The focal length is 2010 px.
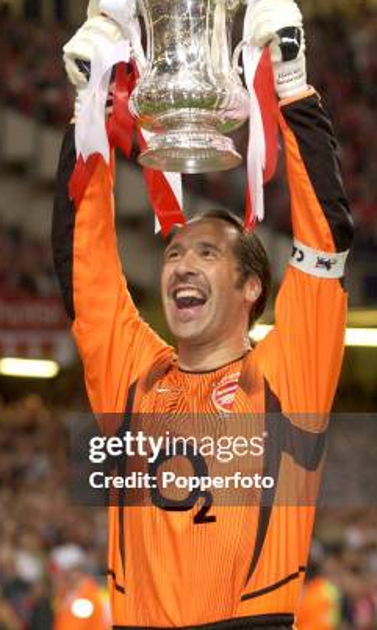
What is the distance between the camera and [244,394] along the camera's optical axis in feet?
15.2

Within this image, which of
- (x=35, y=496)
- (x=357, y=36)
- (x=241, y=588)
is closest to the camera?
(x=241, y=588)

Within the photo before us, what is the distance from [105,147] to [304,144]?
53cm

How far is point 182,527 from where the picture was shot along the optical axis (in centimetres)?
447

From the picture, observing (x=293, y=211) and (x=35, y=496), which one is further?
(x=35, y=496)

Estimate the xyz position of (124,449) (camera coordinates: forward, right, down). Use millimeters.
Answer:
(4681, -150, 314)

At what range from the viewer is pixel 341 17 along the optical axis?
29966 mm

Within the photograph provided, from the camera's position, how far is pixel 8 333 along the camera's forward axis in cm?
2322

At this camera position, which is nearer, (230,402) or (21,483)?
(230,402)

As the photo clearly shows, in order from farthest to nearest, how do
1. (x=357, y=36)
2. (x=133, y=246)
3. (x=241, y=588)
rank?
(x=357, y=36)
(x=133, y=246)
(x=241, y=588)

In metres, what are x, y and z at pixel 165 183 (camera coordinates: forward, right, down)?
(5.13, -0.06, -0.34)

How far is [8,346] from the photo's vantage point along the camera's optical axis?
76.4 feet

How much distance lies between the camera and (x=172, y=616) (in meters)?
4.41

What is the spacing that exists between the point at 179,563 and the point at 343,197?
90 cm

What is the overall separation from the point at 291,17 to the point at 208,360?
0.82 m

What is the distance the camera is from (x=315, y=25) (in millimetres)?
29590

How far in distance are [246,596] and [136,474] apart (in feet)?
1.33

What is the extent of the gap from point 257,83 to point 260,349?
0.62 metres

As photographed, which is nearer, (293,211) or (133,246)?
(293,211)

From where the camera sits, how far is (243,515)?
447 centimetres

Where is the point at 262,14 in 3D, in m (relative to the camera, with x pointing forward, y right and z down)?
(4.57, 0.17, -0.68)

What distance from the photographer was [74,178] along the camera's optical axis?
4.79m

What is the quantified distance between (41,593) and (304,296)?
10.9 metres
